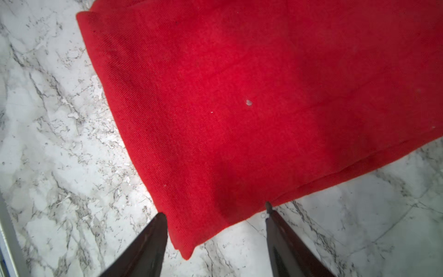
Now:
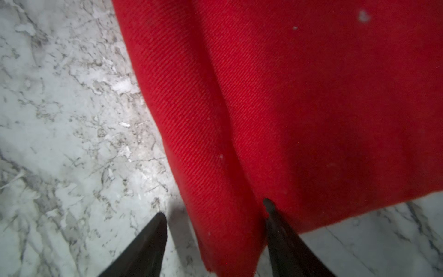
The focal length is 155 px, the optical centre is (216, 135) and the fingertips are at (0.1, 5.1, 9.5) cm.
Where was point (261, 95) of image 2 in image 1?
[197, 147]
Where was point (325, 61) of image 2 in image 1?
[229, 126]
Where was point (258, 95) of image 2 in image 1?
[195, 147]
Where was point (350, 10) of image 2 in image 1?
[241, 100]
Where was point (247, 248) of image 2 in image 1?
[193, 235]
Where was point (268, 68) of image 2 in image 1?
[199, 132]
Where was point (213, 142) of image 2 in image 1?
[169, 175]
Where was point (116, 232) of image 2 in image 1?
[122, 228]
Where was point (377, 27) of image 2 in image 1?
[256, 107]
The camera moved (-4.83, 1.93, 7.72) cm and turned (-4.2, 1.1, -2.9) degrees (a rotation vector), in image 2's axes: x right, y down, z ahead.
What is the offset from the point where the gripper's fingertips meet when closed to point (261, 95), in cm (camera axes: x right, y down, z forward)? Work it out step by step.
Same point in image 1: (197, 147)
Lens distortion: small
Corrected for the turn = (197, 147) rotated by (4.2, -1.1, 2.9) degrees = (194, 135)
Shift in x = 194 - 261 = -67 px
Pixels from centre = 194 - 216 = -22 px
Depth = (focal length × move right - pixels from centre × move ahead) / shift = (155 × (-4.83) - (-22) × 7.72) / (-67) = (-748.65 - (-169.84)) / (-67) = -578.81 / (-67) = 8.6 cm
Right of the camera ≈ 2.5 cm
Down from the camera ≈ -2.0 cm
Offset = (right, down, depth) - fingertips = (2.5, -2.0, 8.6) - (0.1, 5.1, 9.5) = (2.4, -7.1, -0.9) cm
Between the fingers? no
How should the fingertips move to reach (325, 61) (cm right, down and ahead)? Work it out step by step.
Same point in image 1: (229, 126)
Lens distortion: small
Corrected for the turn = (229, 126) rotated by (4.2, -1.1, 2.9) degrees = (227, 115)
Shift in x = 227 - 325 = -98 px
Pixels from centre = 227 - 216 = 11 px
Depth = (focal length × move right - pixels from centre × move ahead) / shift = (155 × (-4.83) - 11 × 7.72) / (-98) = (-748.65 - 84.92) / (-98) = -833.57 / (-98) = 8.5 cm
Right of the camera ≈ 6.0 cm
Down from the camera ≈ -3.7 cm
Offset = (right, down, depth) - fingertips = (6.0, -3.7, 8.5) - (0.1, 5.1, 9.5) = (5.9, -8.8, -1.0) cm
Between the fingers? no
